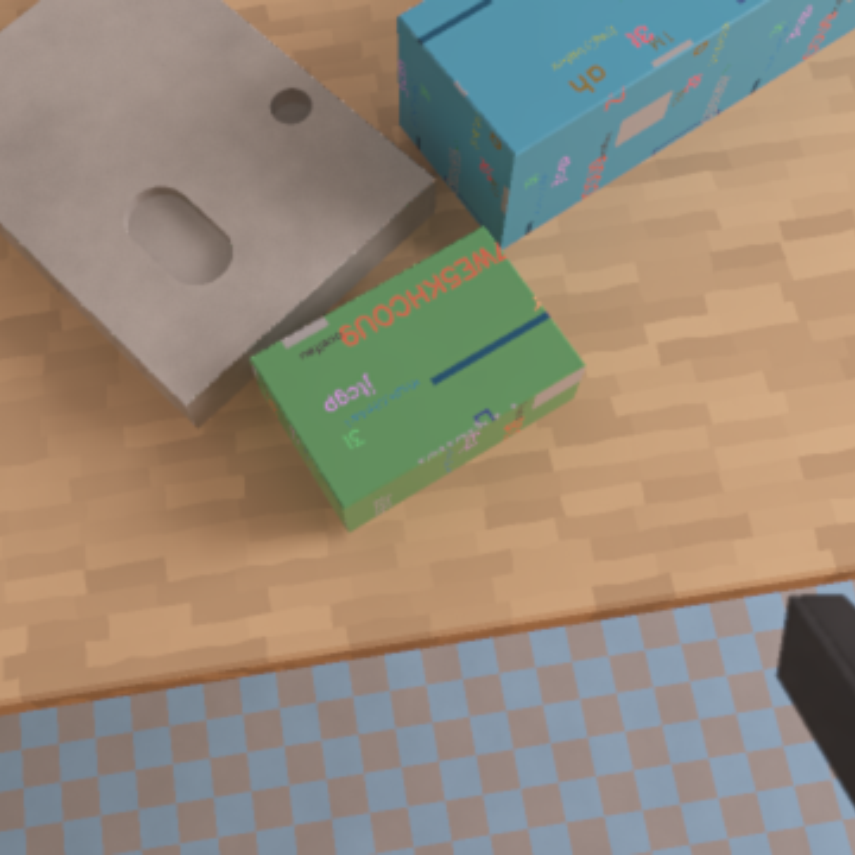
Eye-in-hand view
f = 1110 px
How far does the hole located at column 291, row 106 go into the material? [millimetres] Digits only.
10
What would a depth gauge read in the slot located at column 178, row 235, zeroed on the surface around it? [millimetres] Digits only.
6
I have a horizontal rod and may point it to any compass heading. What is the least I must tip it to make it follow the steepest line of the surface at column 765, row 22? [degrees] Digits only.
90
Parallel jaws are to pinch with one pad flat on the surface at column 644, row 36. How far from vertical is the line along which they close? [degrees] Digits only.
0
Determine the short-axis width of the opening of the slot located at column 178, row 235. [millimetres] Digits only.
27
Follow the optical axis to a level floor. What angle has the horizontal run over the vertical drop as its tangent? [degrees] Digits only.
19
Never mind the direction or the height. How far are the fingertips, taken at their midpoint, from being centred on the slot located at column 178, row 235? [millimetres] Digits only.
213
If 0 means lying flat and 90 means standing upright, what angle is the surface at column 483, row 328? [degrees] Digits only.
0
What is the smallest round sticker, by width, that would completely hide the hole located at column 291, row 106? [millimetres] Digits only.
17
